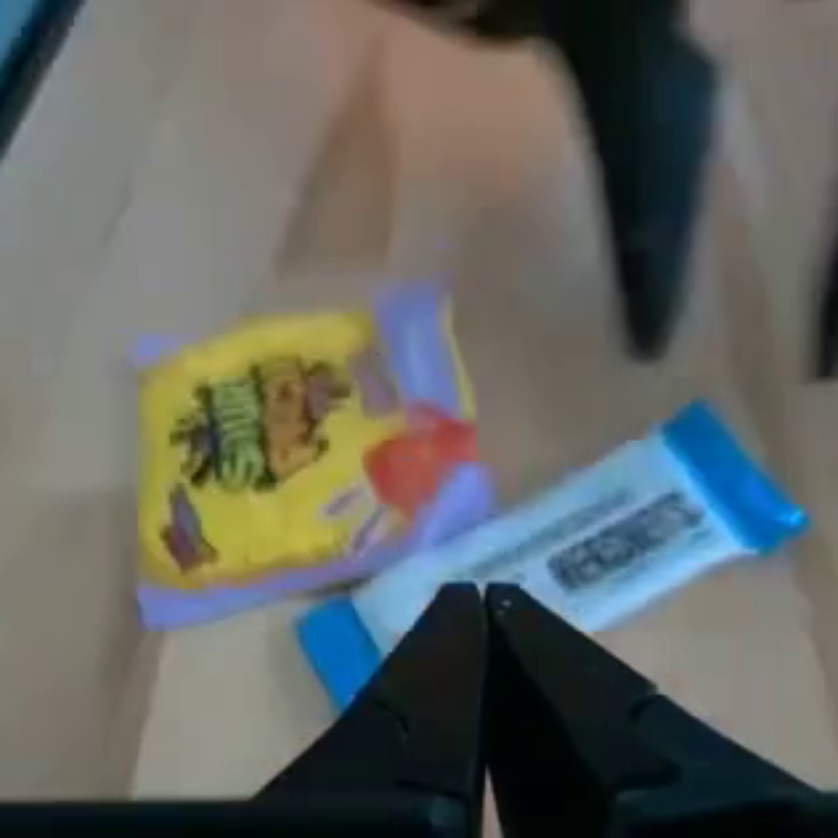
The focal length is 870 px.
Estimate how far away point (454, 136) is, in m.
0.258
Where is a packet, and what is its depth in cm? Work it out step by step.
Position in the image: (314, 473)
Endpoints: (138, 490), (474, 414)
Size in the image = sqrt((474 - 138)^2 + (490 - 414)^2) = 344 px
Physical size: about 7.4 cm
Depth = focal length * physical size / size in the image = 870 * 7.4 / 344 = 18.7 cm
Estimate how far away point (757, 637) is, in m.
0.159
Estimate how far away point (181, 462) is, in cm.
18.6
